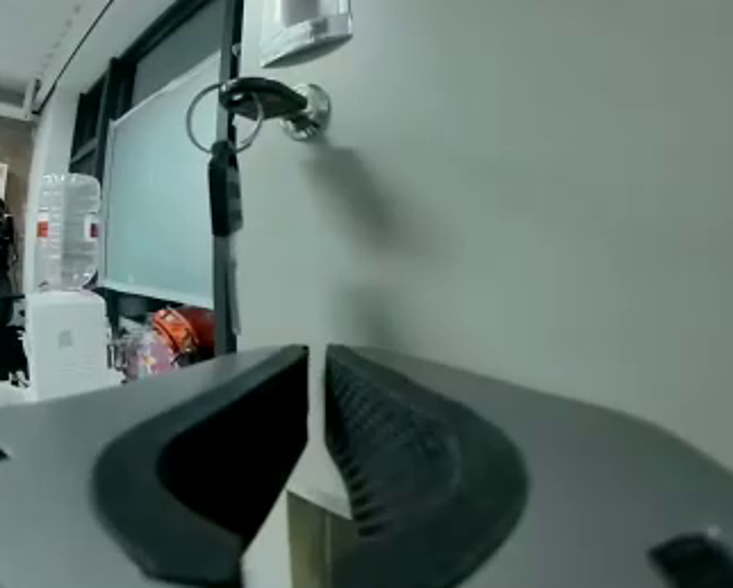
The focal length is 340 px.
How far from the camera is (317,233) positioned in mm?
138

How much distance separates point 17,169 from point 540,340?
15.041 feet

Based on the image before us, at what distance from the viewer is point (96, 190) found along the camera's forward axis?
1.09 metres

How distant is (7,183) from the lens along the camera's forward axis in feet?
7.84

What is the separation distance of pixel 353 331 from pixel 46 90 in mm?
4245

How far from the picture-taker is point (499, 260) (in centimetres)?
10.7

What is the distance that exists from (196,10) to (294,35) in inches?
85.95

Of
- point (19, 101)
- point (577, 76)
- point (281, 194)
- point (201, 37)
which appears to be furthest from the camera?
point (19, 101)

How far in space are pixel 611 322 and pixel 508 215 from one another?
1.70 inches

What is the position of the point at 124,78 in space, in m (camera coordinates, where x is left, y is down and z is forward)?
(1.961, -1.610, 1.945)

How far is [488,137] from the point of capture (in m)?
0.10

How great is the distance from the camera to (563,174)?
0.09m

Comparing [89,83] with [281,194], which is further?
[89,83]

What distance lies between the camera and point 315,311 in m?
0.15

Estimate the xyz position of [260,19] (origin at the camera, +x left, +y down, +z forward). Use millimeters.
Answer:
(56, -146, 139)

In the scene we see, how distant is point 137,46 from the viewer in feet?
5.66

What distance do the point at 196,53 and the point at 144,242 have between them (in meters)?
1.15

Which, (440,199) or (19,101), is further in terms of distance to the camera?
(19,101)

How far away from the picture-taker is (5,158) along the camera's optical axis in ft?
7.55

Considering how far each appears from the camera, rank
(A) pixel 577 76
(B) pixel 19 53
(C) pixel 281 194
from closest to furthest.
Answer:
(A) pixel 577 76
(C) pixel 281 194
(B) pixel 19 53

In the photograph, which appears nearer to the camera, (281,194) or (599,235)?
(599,235)

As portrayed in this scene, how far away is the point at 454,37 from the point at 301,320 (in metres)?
0.13

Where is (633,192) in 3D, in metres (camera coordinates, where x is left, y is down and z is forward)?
(-0.076, -0.022, 0.084)
